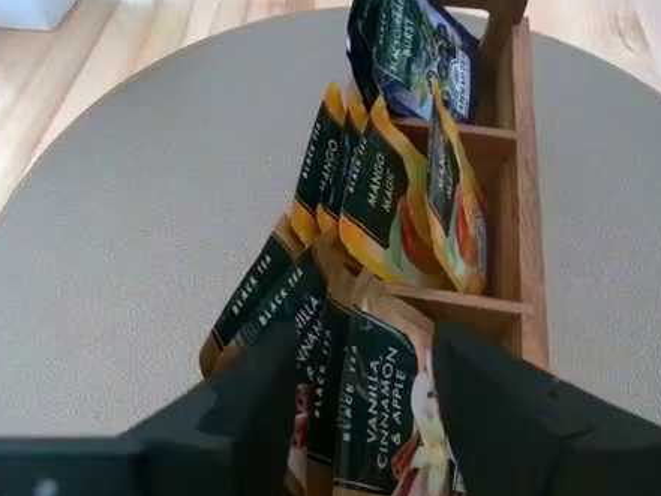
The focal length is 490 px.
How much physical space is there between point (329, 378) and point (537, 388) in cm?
5.8

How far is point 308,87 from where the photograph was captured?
28.3 cm

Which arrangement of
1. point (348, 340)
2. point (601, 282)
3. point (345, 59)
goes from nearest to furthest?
point (348, 340)
point (601, 282)
point (345, 59)

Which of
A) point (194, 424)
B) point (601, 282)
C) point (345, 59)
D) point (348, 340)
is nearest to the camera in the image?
point (194, 424)

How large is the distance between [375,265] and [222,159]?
0.13m

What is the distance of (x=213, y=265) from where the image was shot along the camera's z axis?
0.22 metres

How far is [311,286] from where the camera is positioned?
127 mm

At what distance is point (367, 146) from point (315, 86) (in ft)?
0.42

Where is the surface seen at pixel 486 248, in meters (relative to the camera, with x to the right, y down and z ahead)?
(0.060, 0.000, 0.189)

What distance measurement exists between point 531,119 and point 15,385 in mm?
234

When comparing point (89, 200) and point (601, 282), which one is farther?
point (89, 200)

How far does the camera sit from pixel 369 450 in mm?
113

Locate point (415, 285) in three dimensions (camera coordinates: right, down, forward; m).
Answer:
(0.028, 0.013, 0.162)

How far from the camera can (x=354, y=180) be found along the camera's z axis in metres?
0.16

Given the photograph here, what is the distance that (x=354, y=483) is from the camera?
0.11 meters

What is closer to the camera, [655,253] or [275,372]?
[275,372]

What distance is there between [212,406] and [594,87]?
0.29 m

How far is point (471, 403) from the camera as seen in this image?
0.276ft

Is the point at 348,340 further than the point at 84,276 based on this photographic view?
No

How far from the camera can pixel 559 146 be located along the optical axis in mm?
256

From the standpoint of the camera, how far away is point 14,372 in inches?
7.55

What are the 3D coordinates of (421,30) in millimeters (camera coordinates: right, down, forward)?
(39, -92, 207)
